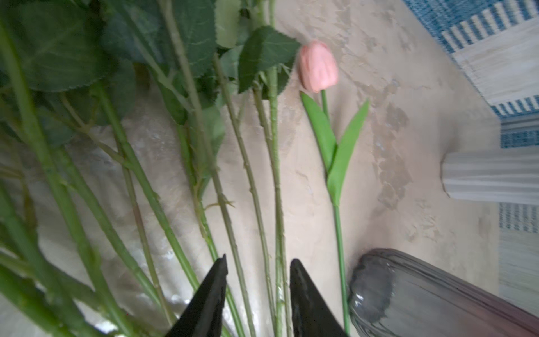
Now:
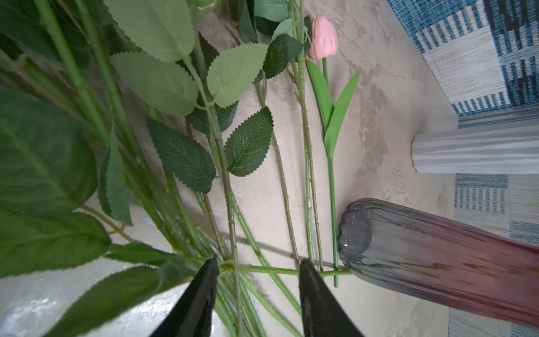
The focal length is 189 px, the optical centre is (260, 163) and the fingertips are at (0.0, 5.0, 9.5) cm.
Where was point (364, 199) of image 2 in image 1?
[380, 252]
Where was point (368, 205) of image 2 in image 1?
[384, 262]
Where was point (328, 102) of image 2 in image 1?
[330, 140]
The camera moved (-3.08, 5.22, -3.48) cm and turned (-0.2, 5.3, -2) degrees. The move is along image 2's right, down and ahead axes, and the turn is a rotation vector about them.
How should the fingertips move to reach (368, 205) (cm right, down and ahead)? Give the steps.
Match in image 1: (384, 262)
Lens distortion: small
Without the rotation = (384, 262) rotated by (0.2, -5.3, 2) degrees = (357, 260)
Shift in y = 260 - 205 = 55 px
Pixels from centre = 260 - 163 = 97 px
Depth = (focal length * move down - pixels from centre * move ahead) / shift = (189 * 5.22 - 97 * (-3.48)) / 55 = (986.58 - (-337.56)) / 55 = 1324.14 / 55 = 24.1 cm
Right of the camera: about 13.8 cm
Down from the camera: about 5.1 cm
Offset = (right, down, depth) - fingertips = (13.8, 5.1, 24.1) - (0.0, 5.0, 9.5) = (13.8, 0.1, 14.6) cm
Between the fingers? no
